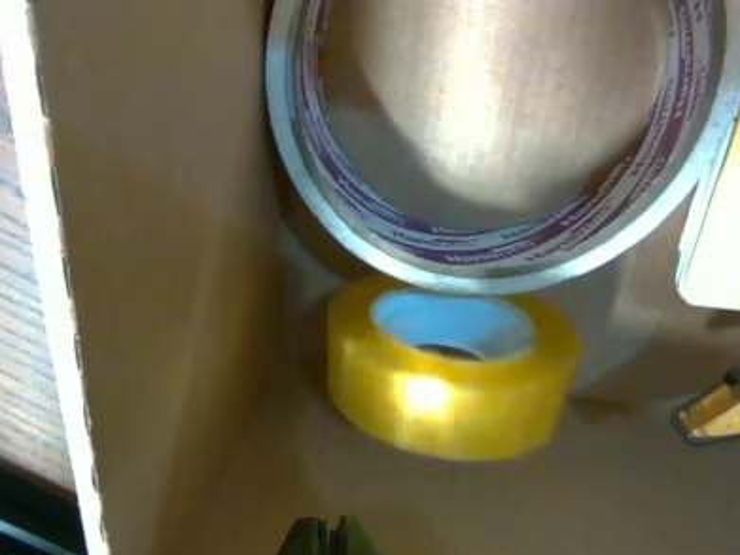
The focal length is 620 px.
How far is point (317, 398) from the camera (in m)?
0.16
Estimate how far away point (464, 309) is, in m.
0.15
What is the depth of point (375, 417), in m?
0.14
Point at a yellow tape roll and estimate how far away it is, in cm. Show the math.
Position in the image: (453, 366)
Edges: (330, 356), (568, 389)
Size in pixels = sqrt((568 - 330)^2 + (389 - 356)^2) = 240 px
Real size ≈ 5.4 cm
Depth = focal length * real size / size in pixels = 620 * 5.4 / 240 = 13.9 cm
